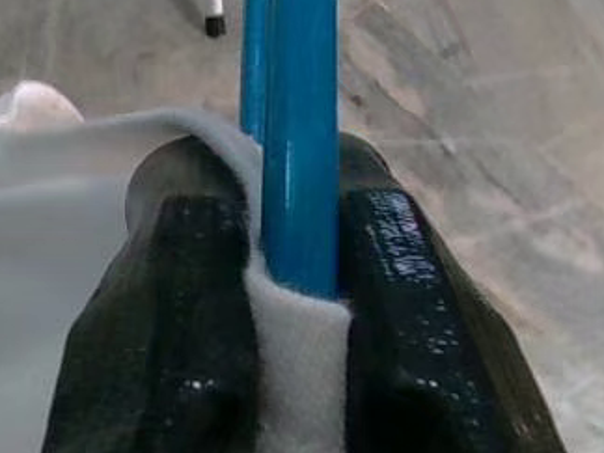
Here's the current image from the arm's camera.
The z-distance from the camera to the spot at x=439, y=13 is 132.1 cm.
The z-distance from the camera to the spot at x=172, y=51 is 98.8 cm.
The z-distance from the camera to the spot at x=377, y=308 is 6.4 cm.
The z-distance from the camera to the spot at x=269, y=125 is 7.1 cm.
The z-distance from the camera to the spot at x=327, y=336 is 6.6 cm.
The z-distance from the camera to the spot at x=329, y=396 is 6.5 cm.
